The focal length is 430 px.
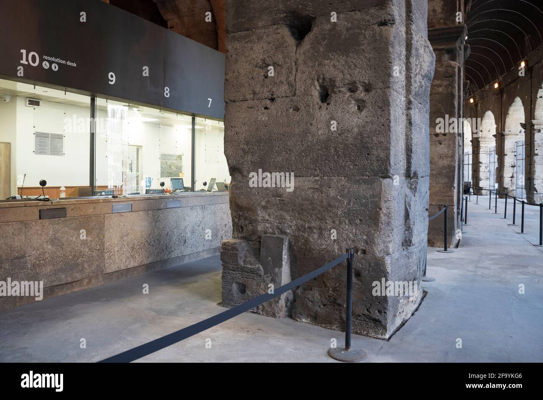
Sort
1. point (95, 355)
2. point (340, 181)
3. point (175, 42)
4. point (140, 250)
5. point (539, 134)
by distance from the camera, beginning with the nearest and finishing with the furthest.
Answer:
point (95, 355) < point (340, 181) < point (140, 250) < point (175, 42) < point (539, 134)

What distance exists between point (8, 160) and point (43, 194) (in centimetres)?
56

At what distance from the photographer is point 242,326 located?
4.20m

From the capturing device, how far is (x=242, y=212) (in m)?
4.80

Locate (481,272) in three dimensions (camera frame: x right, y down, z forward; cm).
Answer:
(315, 109, 641)

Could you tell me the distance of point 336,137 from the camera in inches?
164

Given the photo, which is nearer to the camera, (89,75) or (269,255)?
(269,255)

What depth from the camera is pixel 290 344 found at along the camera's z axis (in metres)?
3.76

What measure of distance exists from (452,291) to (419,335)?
1739 mm

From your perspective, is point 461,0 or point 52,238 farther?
point 461,0

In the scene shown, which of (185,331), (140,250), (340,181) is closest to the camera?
(185,331)

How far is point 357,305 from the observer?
13.2ft

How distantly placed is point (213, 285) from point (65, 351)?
7.75ft

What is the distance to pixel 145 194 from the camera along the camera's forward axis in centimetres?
689

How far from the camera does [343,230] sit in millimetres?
4152

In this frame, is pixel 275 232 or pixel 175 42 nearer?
pixel 275 232

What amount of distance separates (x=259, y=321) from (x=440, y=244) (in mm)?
5545

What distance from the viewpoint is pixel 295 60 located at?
4.40m

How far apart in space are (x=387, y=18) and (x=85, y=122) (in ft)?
14.1

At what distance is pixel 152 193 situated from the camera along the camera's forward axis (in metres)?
7.09

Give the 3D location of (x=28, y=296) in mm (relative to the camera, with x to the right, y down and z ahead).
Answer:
(-2803, 1106, 4934)

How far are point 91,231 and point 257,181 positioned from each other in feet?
8.16

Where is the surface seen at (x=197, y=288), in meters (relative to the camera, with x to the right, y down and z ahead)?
(-0.97, 1.16, 5.60)
